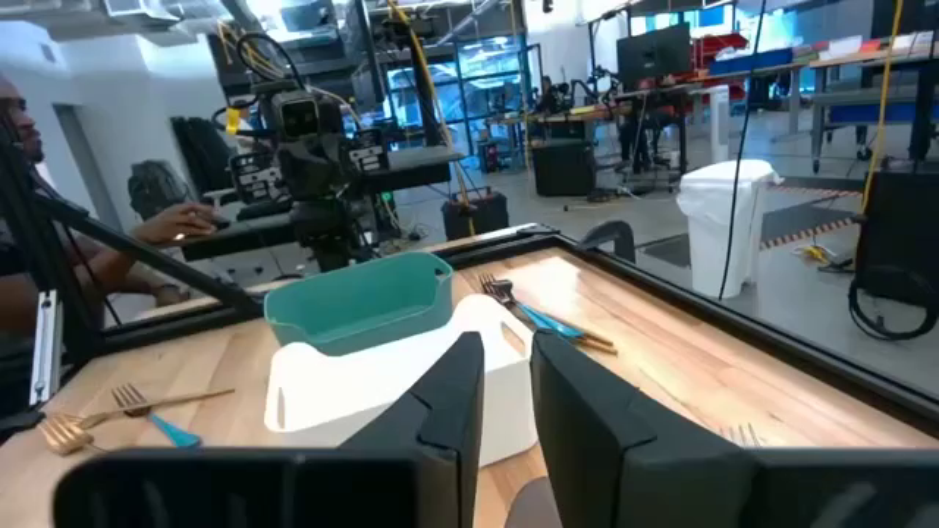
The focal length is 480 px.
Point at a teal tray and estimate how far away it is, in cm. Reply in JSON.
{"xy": [373, 302], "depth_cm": 62.2}
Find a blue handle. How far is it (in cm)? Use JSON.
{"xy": [181, 437], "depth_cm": 44.1}
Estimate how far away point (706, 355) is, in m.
0.442
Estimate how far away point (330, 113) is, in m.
0.588
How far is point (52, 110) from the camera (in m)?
4.134
